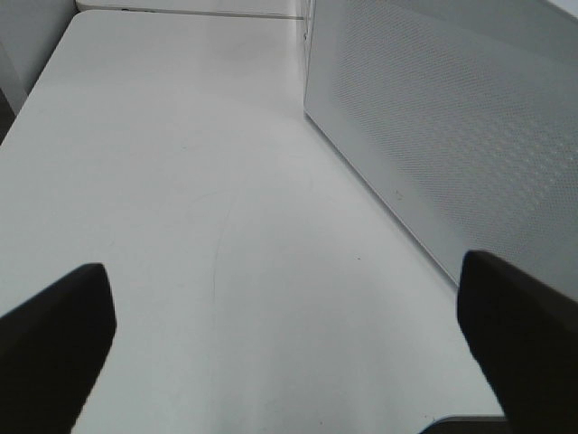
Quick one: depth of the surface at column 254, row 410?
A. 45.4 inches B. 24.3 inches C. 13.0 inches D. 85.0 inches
C

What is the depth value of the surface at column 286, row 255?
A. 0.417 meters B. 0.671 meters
A

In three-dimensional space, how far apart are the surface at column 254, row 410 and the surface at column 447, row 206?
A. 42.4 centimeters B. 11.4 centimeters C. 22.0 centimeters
C

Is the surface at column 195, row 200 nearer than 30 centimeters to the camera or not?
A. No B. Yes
A

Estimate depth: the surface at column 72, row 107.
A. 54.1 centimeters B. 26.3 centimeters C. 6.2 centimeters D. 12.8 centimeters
A

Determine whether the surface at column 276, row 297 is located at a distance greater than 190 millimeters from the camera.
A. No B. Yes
B

